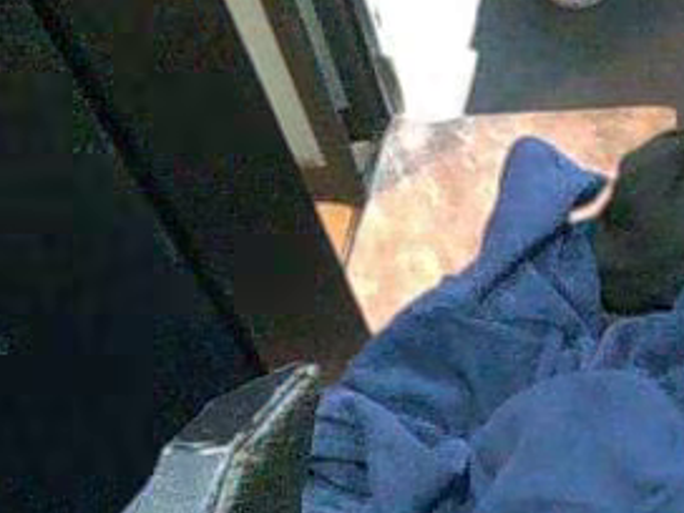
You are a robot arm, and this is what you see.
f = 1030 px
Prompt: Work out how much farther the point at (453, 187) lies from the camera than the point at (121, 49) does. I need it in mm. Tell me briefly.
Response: The point at (453, 187) is farther by 867 mm.

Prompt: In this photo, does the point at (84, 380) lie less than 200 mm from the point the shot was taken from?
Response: No

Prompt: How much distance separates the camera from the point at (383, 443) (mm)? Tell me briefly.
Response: Roughly 346 mm from the viewpoint.

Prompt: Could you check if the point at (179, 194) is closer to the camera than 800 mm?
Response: Yes

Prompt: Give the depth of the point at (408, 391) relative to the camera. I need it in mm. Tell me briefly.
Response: Somewhere near 399 mm.

